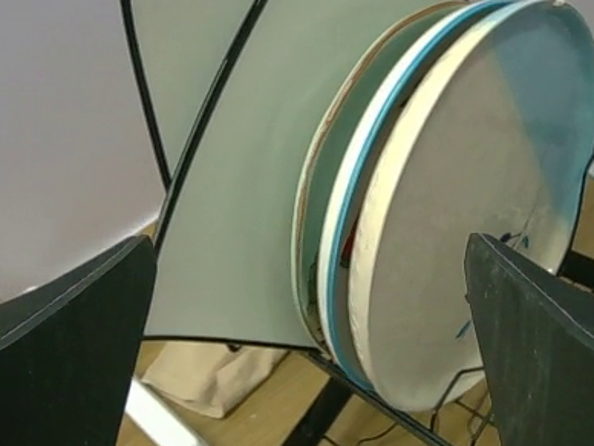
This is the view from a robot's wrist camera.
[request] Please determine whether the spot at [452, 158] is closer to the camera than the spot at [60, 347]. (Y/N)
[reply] N
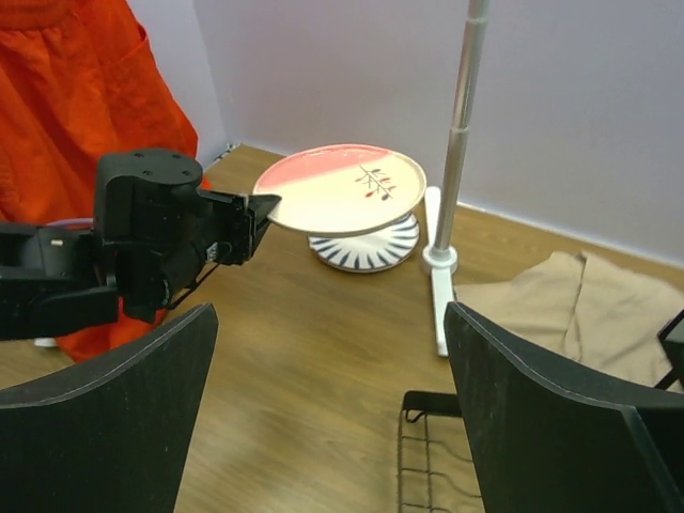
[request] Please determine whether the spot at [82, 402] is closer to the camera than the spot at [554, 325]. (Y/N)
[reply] Y
